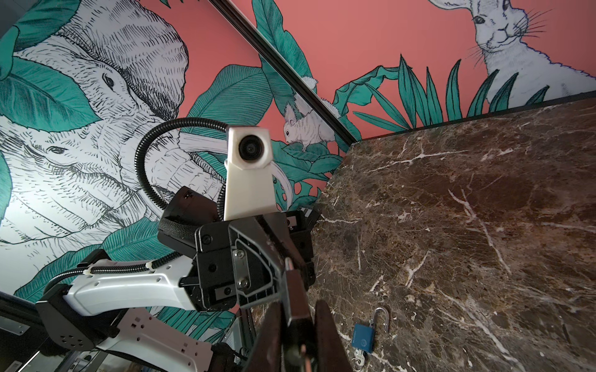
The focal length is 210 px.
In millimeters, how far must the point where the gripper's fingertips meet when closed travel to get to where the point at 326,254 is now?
504

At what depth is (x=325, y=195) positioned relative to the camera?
0.780 m

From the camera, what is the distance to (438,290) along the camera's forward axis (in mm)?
320

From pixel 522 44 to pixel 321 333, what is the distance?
52.5cm

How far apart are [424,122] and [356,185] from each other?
24.5 centimetres

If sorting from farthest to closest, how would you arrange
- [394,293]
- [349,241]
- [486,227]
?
[349,241]
[394,293]
[486,227]

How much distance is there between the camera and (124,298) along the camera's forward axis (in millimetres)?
290

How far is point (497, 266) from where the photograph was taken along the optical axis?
0.281 meters

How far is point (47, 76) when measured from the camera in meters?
0.548

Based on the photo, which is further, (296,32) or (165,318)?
(165,318)

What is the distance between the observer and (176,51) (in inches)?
25.68

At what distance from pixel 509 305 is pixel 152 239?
83.6 cm

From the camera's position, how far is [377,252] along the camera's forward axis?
1.475ft

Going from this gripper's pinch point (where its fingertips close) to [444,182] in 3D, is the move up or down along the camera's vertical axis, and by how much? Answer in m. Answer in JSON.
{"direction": "up", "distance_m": 0.071}

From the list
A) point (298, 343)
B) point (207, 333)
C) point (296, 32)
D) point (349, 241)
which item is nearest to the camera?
point (298, 343)

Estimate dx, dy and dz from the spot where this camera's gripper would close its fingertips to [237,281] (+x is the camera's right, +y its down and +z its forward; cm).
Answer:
(-4.5, 1.6, 7.1)

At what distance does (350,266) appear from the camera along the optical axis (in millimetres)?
485

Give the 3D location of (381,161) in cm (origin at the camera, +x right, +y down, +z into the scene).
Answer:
(25.5, -8.8, 62.4)

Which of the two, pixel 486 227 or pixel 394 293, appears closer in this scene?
pixel 486 227

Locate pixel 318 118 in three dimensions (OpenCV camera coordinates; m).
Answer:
(0.093, -0.283, 0.847)

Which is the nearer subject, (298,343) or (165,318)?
(298,343)

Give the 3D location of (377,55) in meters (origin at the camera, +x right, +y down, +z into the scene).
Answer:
(0.202, -0.320, 0.516)

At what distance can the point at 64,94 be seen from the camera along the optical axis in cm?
56.3

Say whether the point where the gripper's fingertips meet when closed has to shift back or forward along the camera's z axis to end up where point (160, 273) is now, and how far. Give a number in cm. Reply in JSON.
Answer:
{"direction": "forward", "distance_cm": 19.7}

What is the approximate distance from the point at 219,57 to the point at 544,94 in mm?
815

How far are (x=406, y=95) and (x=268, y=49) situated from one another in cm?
49.1

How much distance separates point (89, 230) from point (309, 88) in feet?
2.736
